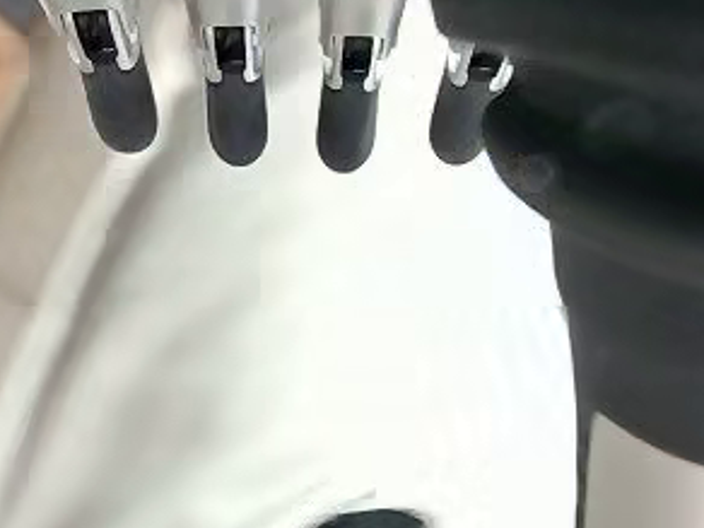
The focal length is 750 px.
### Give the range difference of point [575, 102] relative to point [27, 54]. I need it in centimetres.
-49.8 cm.

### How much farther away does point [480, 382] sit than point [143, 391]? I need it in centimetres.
11.8 cm.

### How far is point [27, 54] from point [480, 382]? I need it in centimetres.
42.3 cm.

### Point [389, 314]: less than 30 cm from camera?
Nope.

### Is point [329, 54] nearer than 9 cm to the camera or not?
Nope.

